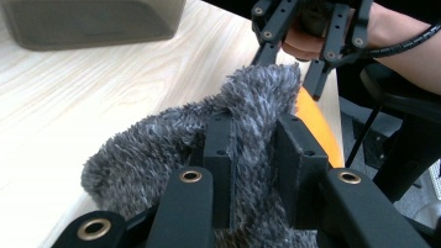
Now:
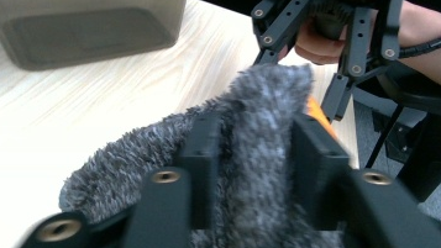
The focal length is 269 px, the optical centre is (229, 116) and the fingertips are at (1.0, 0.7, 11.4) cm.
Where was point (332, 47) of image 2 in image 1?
[316, 43]
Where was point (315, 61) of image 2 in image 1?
[301, 57]
